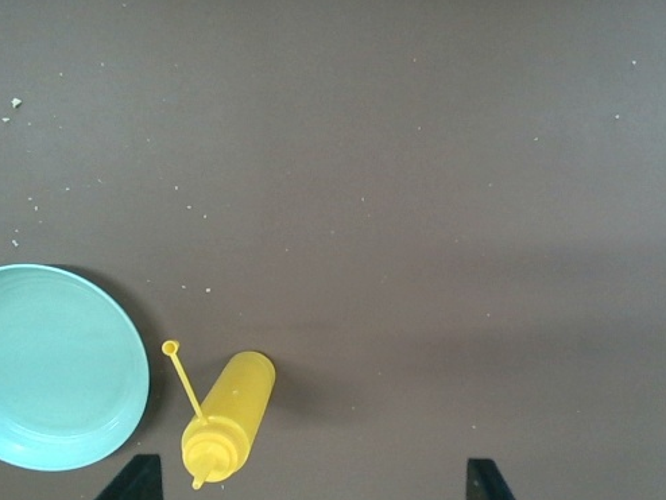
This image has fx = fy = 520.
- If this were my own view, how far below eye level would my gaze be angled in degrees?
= 82
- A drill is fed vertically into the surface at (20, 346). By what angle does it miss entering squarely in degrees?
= 3
